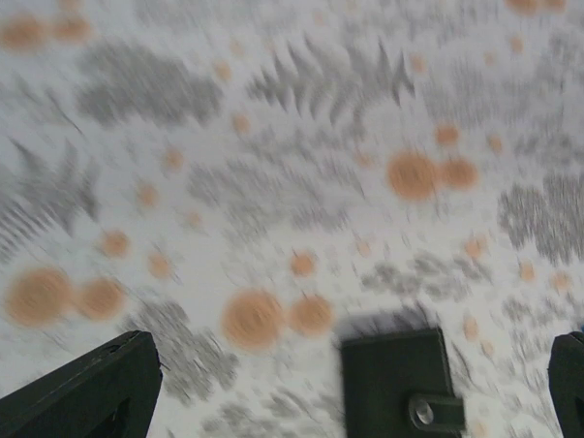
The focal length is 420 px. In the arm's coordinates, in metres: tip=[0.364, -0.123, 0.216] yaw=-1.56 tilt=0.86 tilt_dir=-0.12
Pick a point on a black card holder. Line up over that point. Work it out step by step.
Black card holder: at (404, 404)
Spot straight below the gripper: (311, 379)
Error right in the picture ≈ 0.059 m
Error up in the picture ≈ -0.016 m
Picture right, in the arm's axes = (cos(yaw), sin(yaw)) = (cos(-1.56), sin(-1.56)) = (0.011, -1.000)
Picture up, in the arm's axes = (-sin(yaw), cos(yaw)) = (1.000, 0.011)
Move = error right · picture right + error up · picture up = 0.059 · (0.011, -1.000) + (-0.016) · (1.000, 0.011) = (-0.015, -0.059) m
New position = tip + move = (0.364, -0.123) + (-0.015, -0.059) = (0.349, -0.182) m
Length of the move = √((-0.015)² + (-0.059)²) = 0.061 m
Lined up already (within 0.02 m)? 0.061 ≥ 0.02, so no
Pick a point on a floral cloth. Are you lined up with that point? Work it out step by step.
Floral cloth: at (259, 154)
Spot straight below the gripper: (311, 379)
Error right in the picture ≈ -0.049 m
Error up in the picture ≈ 0.172 m
Picture right, in the arm's axes = (cos(yaw), sin(yaw)) = (cos(-1.56), sin(-1.56)) = (0.011, -1.000)
Picture up, in the arm's axes = (-sin(yaw), cos(yaw)) = (1.000, 0.011)
Move = error right · picture right + error up · picture up = -0.049 · (0.011, -1.000) + 0.172 · (1.000, 0.011) = (0.171, 0.051) m
New position = tip + move = (0.364, -0.123) + (0.171, 0.051) = (0.535, -0.072) m
Length of the move = √(0.171² + 0.051²) = 0.178 m
Lined up (within 0.02 m)? 0.178 ≥ 0.02, so no
